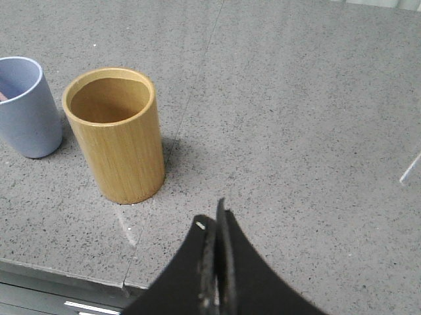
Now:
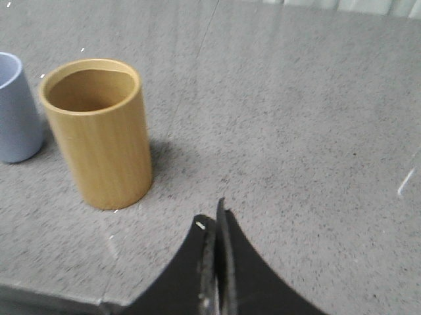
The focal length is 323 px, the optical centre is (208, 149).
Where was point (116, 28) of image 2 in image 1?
[127, 22]
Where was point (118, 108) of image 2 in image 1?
[136, 118]
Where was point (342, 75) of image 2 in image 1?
[347, 72]
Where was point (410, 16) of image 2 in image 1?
[418, 9]
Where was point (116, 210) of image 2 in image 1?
[132, 205]
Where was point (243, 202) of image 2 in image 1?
[248, 198]
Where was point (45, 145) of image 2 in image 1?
[64, 141]
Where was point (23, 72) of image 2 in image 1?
[43, 77]
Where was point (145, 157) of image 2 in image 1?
[159, 158]
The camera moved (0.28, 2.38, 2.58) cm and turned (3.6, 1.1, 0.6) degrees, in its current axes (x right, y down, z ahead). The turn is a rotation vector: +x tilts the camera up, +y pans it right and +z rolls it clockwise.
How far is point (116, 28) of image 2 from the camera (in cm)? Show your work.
In image 1: (127, 22)
Lens distortion: small
Corrected for the turn = (127, 22) rotated by (-3.6, -1.1, -0.6) degrees = (121, 45)
Parallax in y = 45 - 28 = 17 px
Pixels from centre = 45 - 149 = -104 px
Depth = (focal length * move down - pixels from centre * move ahead) / parallax = (323 * 2.38 - (-104) * 2.58) / 17 = (768.74 - (-268.32)) / 17 = 1037.06 / 17 = 61.0 cm
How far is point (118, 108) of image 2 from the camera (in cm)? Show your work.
In image 1: (136, 118)
Lens distortion: small
Corrected for the turn = (136, 118) rotated by (-3.6, -1.1, -0.6) degrees = (130, 139)
Parallax in y = 139 - 108 = 31 px
Pixels from centre = 139 - 149 = -10 px
Depth = (focal length * move down - pixels from centre * move ahead) / parallax = (323 * 2.38 - (-10) * 2.58) / 31 = (768.74 - (-25.8)) / 31 = 794.54 / 31 = 25.6 cm
